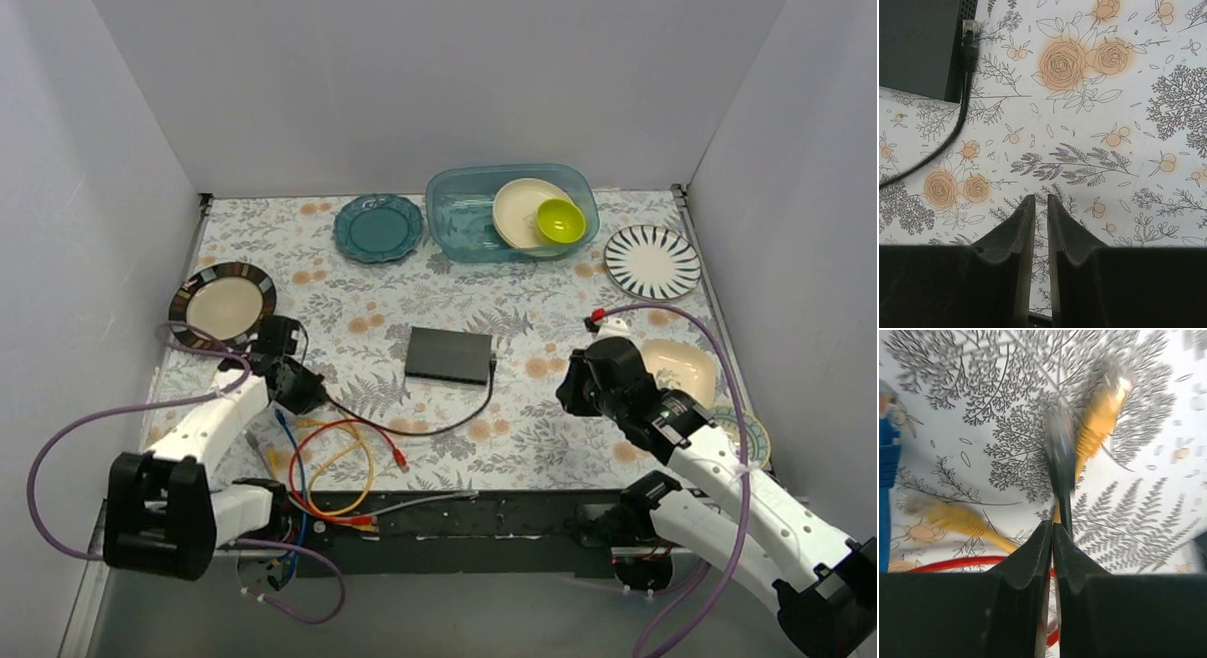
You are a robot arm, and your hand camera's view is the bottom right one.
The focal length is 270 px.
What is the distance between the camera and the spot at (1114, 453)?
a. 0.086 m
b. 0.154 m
b

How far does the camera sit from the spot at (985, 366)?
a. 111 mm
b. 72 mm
a

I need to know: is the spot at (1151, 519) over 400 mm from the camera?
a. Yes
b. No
b

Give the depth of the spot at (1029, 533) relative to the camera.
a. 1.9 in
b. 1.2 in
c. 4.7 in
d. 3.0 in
c

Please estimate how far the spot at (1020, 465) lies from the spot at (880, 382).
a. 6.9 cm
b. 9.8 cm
a

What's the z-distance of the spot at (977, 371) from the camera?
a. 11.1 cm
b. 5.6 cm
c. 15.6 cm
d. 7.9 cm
a

